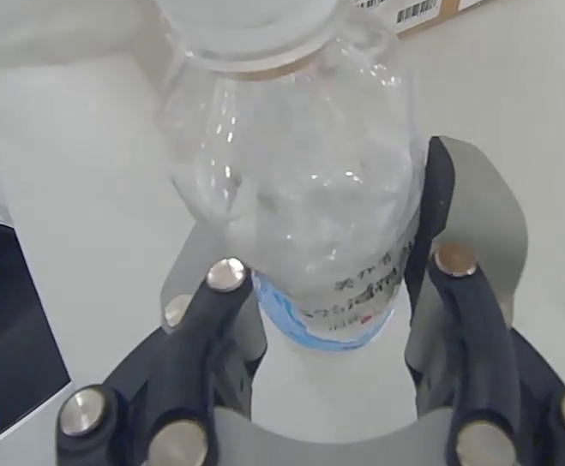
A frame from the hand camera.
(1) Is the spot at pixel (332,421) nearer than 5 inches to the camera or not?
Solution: no
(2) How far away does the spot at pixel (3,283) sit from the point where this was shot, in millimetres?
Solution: 644 millimetres
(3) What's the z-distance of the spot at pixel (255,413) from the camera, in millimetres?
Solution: 195 millimetres
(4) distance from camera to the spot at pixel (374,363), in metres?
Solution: 0.194 metres
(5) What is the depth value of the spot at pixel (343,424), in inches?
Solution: 7.4 inches
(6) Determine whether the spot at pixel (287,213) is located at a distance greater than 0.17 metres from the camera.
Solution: no
